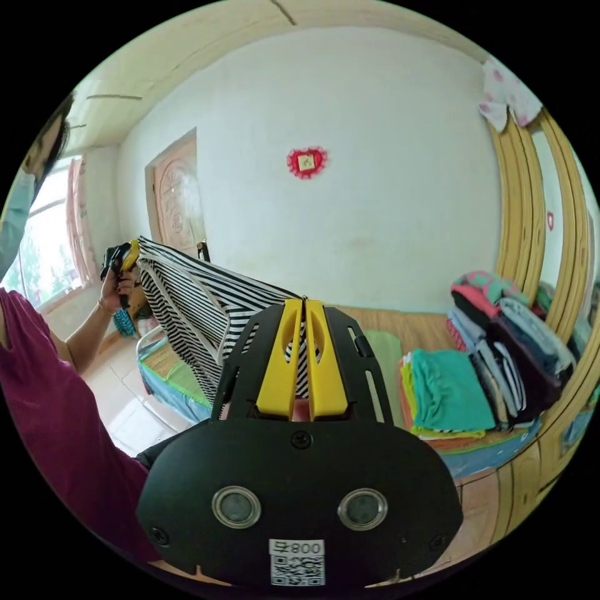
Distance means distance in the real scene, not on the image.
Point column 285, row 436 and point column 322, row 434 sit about 0.012m from each other.
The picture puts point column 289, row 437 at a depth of 0.046m.
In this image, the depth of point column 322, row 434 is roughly 0.047m.
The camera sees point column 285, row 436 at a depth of 0.046m.
